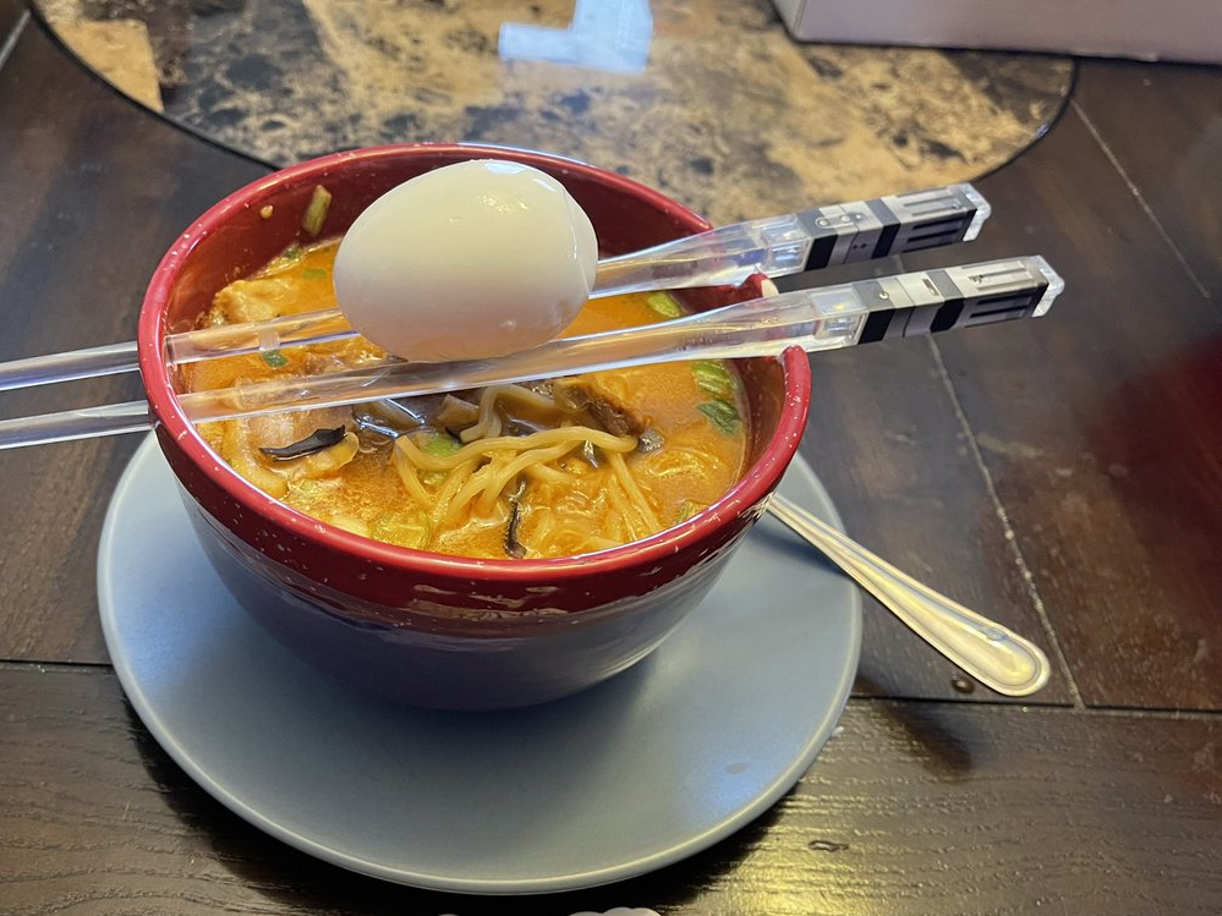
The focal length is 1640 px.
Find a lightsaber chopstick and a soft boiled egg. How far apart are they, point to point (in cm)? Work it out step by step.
Lightsaber chopstick: pixel (574, 354), depth ≈ 35.0 cm
Soft boiled egg: pixel (467, 263), depth ≈ 33.3 cm
Difference across the image ≈ 2.8 cm
Depth difference = 35.0 - 33.3 = 1.7 cm
Straight-line distance = √(difference across the image² + depth difference²) = √(2.8² + 1.7²) = 3.3 cm
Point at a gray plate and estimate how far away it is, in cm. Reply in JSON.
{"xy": [503, 762], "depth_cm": 35.6}
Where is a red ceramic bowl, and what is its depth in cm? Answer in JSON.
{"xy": [420, 590], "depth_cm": 30.8}
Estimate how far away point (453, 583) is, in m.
0.30
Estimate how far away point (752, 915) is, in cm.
35.2
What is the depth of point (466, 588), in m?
0.31
